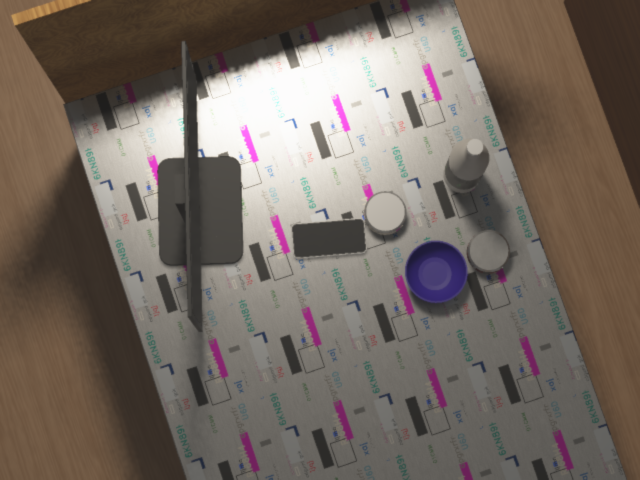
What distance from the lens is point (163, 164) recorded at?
3.662 metres

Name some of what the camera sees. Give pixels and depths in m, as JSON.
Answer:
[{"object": "phone", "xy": [328, 238], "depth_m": 3.645}, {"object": "bottle", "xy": [466, 165], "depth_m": 3.450}]

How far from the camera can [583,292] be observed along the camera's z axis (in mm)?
4291

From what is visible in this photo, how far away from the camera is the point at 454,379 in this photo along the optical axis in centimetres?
361.5

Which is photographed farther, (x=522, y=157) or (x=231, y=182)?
(x=522, y=157)

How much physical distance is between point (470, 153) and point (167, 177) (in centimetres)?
65.5

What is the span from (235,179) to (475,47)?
37.83 inches

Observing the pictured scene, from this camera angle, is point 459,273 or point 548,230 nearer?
point 459,273

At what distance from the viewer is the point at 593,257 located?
14.116ft

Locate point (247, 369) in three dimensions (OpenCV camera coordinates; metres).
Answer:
(-0.145, 0.259, 3.617)

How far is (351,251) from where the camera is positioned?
11.946 feet

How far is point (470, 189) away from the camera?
143.41 inches

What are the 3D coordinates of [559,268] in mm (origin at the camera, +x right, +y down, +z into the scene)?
(569, 68, 4299)

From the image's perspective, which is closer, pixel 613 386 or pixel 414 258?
pixel 414 258

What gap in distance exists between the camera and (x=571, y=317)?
14.052 feet

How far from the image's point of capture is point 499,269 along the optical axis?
3615 mm

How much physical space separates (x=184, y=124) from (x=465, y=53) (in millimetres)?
713

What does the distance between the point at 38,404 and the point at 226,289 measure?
82.6 cm
